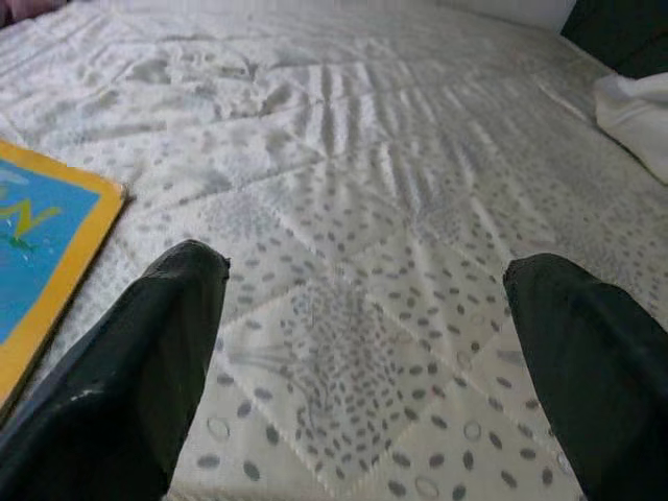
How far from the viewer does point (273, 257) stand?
0.900 ft

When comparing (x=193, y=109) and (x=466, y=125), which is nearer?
(x=193, y=109)

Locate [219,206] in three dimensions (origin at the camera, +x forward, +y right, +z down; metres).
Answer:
(0.301, -0.081, -0.028)

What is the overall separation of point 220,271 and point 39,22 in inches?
20.72

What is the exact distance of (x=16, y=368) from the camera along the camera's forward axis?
0.185m

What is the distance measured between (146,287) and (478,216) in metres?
0.347

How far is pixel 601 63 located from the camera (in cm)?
111.1

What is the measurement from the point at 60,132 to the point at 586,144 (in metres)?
0.656

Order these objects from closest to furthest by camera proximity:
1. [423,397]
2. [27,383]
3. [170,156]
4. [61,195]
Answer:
[27,383]
[423,397]
[61,195]
[170,156]

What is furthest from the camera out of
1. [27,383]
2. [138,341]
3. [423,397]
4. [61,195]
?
[61,195]

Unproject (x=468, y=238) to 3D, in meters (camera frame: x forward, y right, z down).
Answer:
(0.346, 0.109, -0.006)

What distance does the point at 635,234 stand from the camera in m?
0.437

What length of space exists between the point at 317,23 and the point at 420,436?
0.719 metres

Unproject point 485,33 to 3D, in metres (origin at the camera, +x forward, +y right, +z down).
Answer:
(1.066, 0.383, -0.535)

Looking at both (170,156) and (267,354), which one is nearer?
(267,354)

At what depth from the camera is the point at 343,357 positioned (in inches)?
9.05

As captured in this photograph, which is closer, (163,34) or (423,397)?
(423,397)

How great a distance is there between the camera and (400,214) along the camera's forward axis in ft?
1.143

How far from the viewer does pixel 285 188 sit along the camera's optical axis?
33.7 cm

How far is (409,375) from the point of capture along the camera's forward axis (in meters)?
0.232

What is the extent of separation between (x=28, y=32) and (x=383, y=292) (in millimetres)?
453

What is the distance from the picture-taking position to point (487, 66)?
826mm

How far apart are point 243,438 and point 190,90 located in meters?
0.359
